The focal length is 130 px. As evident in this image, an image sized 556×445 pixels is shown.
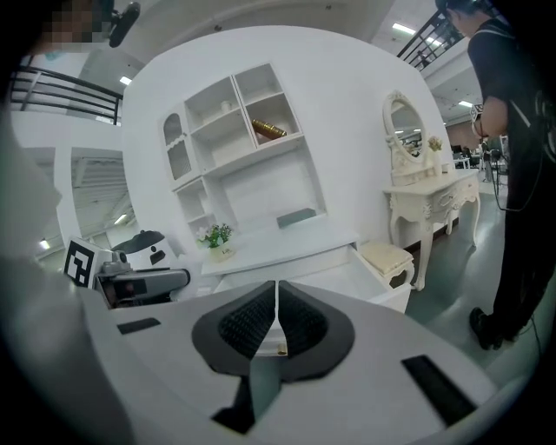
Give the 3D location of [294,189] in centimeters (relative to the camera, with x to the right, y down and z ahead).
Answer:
(12.2, -23.4, 98.9)

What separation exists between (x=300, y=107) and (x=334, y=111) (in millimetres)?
272

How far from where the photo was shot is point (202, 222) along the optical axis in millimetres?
964

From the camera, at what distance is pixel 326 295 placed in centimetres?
7.6

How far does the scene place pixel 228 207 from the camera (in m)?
1.012

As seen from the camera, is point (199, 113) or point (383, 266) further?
point (199, 113)

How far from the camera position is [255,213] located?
104.9 cm

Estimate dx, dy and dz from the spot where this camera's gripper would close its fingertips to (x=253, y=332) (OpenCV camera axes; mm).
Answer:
(-9, 19, -39)

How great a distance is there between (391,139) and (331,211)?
90.8 centimetres

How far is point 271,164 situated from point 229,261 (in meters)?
0.742

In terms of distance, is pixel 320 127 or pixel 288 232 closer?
pixel 288 232

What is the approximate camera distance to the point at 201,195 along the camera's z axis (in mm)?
1041

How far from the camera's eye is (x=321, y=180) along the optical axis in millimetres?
731

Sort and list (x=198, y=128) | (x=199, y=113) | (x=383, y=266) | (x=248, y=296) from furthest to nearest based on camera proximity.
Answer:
(x=199, y=113) → (x=198, y=128) → (x=383, y=266) → (x=248, y=296)

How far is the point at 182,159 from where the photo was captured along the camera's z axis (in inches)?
29.50

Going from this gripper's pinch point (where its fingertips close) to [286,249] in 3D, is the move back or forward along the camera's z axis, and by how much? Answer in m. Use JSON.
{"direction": "forward", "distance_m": 0.429}

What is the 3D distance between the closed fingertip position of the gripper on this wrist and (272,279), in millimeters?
467

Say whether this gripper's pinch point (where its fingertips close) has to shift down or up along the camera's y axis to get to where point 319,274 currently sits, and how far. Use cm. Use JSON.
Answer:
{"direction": "down", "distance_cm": 17.0}

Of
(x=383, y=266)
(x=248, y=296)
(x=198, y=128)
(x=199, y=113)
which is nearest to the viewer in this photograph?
(x=248, y=296)

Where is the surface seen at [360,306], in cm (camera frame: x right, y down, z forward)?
(4.6, 4.9, 5.9)

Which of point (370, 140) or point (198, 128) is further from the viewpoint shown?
point (370, 140)

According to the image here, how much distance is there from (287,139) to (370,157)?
73.2 cm

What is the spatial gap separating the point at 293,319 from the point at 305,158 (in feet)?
3.212

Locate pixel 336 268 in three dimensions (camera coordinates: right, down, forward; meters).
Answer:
(0.235, 0.199, 0.493)

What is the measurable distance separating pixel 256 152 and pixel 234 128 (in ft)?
1.241

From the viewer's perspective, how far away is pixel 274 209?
103.3 centimetres

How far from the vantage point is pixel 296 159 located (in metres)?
0.939
